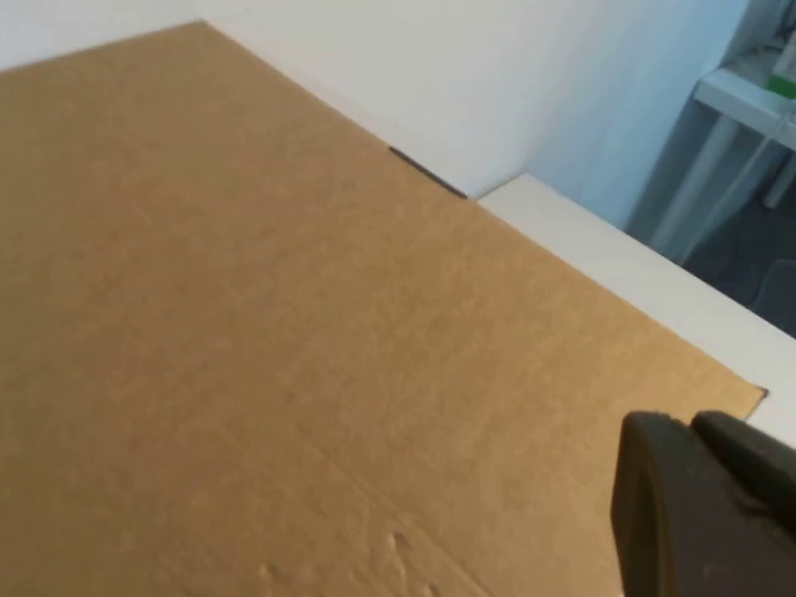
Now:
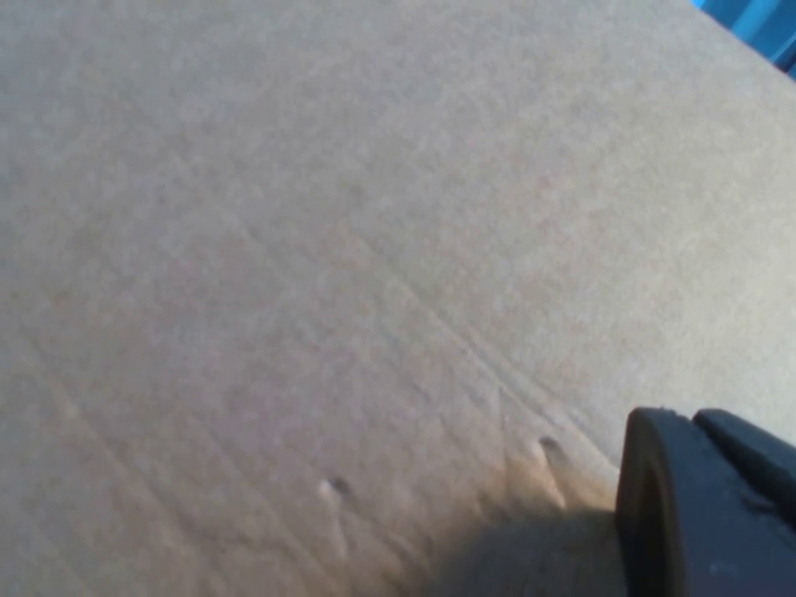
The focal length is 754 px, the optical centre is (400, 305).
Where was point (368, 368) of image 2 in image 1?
[291, 501]
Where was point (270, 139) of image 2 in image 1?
[237, 368]
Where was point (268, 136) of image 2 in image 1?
[236, 366]
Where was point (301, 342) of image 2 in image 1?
[252, 489]
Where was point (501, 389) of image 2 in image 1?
[371, 507]
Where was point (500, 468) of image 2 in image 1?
[367, 553]
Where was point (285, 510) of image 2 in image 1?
[241, 583]
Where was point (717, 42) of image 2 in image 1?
[539, 263]
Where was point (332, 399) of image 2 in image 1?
[269, 520]
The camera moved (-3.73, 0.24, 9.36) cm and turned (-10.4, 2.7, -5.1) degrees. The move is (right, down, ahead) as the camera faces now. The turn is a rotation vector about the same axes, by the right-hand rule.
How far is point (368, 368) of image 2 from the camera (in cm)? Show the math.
Match in image 1: (291, 501)
Lens distortion: small
With the camera's turn undone = (291, 501) rotated by (10.4, -2.7, 5.1) degrees = (247, 349)
Shift in x = 247 - 368 = -121 px
Pixels from centre = 247 - 400 = -153 px
Depth = (focal length · move right - pixels from centre · move ahead) / shift = (754 · (-3.73) - (-153) · 9.36) / (-121) = (-2812.42 - (-1432.08)) / (-121) = -1380.34 / (-121) = 11.4 cm
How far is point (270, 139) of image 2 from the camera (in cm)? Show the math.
Match in image 1: (237, 368)
Lens distortion: small
With the camera's turn undone = (237, 368) rotated by (10.4, -2.7, 5.1) degrees = (200, 214)
Shift in y = 214 - 139 = 75 px
Pixels from centre = 214 - 305 = -91 px
Depth = (focal length · move down - pixels from centre · move ahead) / shift = (754 · 0.24 - (-91) · 9.36) / 75 = (180.96 - (-851.76)) / 75 = 1032.72 / 75 = 13.8 cm
